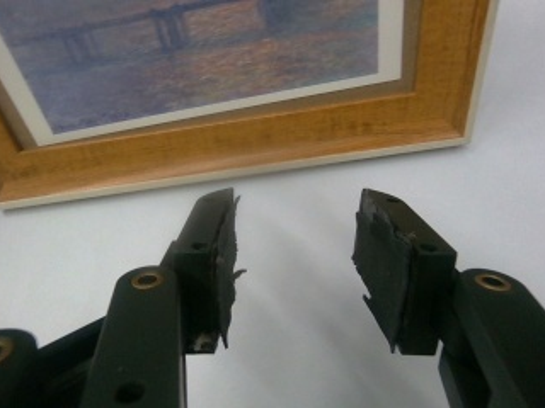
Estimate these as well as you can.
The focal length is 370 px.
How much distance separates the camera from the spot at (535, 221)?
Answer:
Looks like 170 millimeters.
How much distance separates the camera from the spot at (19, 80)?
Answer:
Looks like 164 millimeters.
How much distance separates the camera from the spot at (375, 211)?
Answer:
Looks like 92 millimeters.
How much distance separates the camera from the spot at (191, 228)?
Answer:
Looks like 80 millimeters.
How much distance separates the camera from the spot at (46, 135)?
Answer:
Looks like 179 millimeters.
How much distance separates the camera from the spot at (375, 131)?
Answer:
Looks like 191 millimeters.
